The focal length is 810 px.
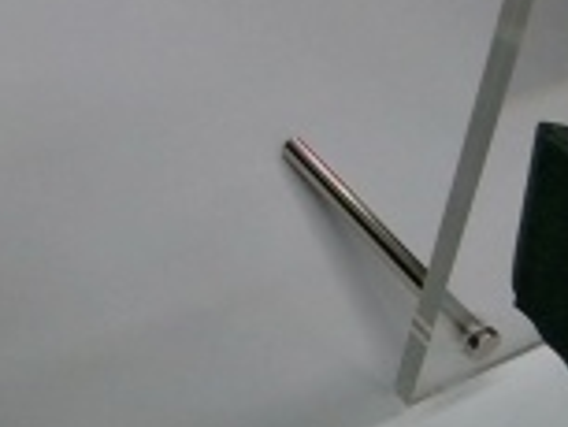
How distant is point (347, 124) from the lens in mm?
225

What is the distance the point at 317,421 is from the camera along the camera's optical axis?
171 millimetres

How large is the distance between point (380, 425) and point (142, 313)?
2.08 inches

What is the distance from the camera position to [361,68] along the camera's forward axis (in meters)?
0.240

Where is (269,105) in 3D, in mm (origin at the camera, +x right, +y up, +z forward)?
(-5, 30, 223)

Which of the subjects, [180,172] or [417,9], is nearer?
[180,172]

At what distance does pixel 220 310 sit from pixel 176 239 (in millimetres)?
20

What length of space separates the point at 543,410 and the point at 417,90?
9.3cm

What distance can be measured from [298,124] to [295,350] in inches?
2.65

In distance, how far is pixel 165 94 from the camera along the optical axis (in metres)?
0.217

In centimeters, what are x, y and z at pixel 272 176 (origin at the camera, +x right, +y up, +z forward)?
(-0.3, 1.0, 20.8)

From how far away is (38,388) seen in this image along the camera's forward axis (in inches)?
6.28

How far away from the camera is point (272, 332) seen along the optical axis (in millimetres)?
181

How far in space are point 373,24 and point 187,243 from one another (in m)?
0.105

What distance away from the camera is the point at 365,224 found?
199 mm

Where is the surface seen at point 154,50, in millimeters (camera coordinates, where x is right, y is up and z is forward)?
(-37, 47, 226)

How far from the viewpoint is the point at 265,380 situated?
17.4 centimetres

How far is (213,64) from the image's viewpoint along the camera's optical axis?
0.228 meters

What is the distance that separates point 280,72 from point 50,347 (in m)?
0.107
